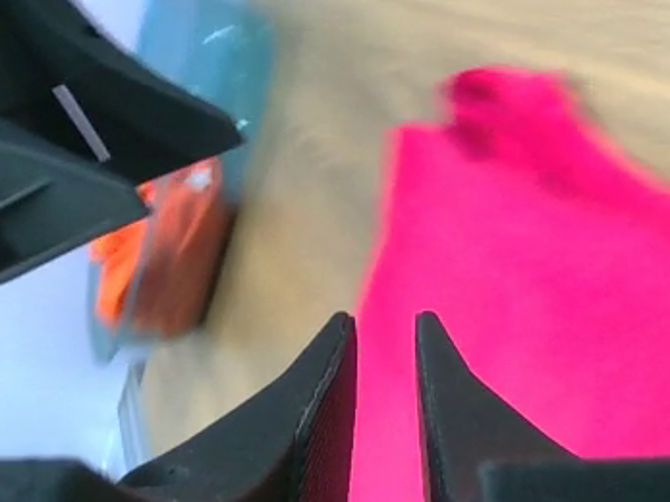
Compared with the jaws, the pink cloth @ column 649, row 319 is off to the right.
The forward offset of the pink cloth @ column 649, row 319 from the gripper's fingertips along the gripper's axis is 4.3 centimeters.
